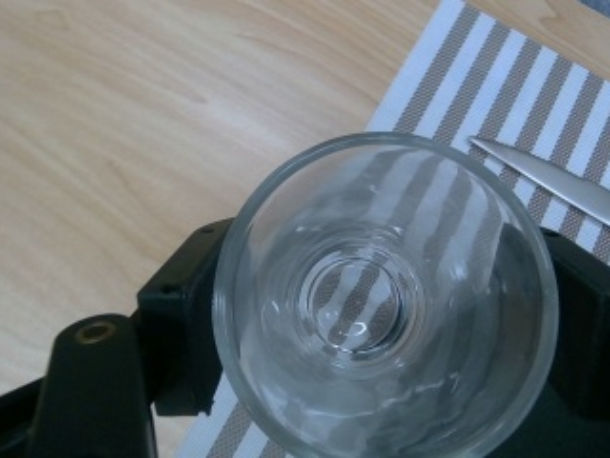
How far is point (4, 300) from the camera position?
8.60 inches

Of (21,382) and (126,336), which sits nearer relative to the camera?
(126,336)

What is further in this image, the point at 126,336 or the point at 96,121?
the point at 96,121

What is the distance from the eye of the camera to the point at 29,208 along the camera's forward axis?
0.748 feet

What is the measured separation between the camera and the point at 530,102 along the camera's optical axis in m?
0.25

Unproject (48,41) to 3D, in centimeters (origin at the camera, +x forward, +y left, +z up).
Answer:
(24.8, 14.8, 10.9)

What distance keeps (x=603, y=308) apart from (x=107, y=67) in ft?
0.87

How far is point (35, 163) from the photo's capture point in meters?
0.23

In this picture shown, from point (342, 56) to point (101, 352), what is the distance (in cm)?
23.0

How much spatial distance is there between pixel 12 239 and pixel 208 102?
0.414 feet

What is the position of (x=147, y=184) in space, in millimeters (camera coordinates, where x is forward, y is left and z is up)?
(232, 85, 24)

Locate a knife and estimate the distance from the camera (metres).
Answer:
(601,203), 0.231 metres

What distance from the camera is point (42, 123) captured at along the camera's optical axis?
0.24 metres

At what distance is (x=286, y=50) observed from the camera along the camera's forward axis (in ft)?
0.82

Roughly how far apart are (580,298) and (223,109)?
212 millimetres

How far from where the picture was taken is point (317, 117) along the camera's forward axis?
242 millimetres

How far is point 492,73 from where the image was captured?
250mm
